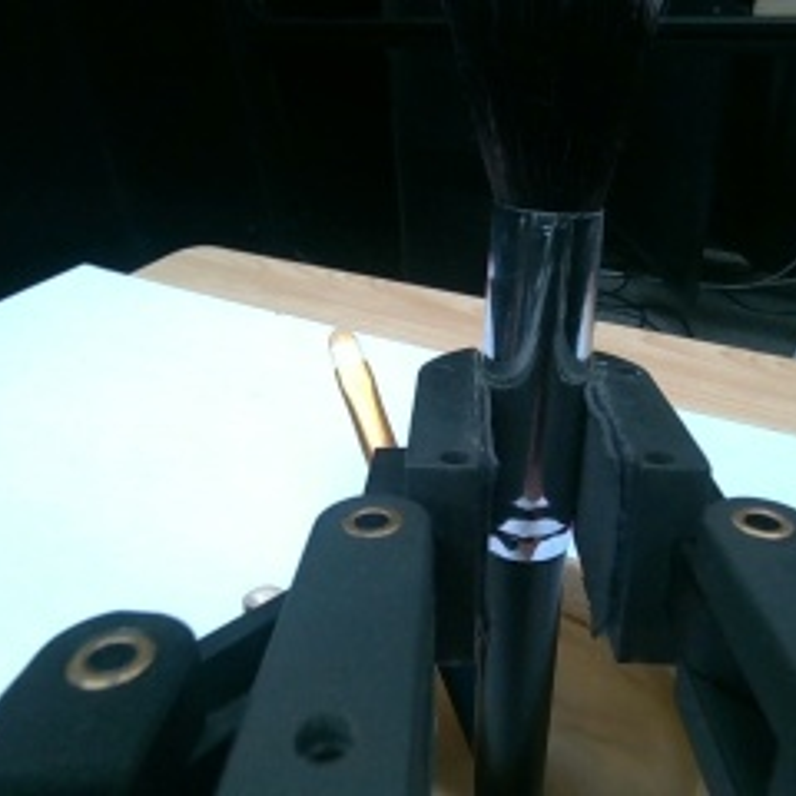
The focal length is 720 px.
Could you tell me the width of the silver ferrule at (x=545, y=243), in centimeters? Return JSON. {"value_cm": 1.2}
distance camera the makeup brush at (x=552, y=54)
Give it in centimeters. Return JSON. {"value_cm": 7.3}
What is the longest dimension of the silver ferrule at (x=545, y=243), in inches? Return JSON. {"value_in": 1.8}
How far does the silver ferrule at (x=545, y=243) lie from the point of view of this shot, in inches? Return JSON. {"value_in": 3.4}
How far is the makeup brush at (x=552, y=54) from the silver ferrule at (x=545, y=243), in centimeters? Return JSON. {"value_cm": 2.1}
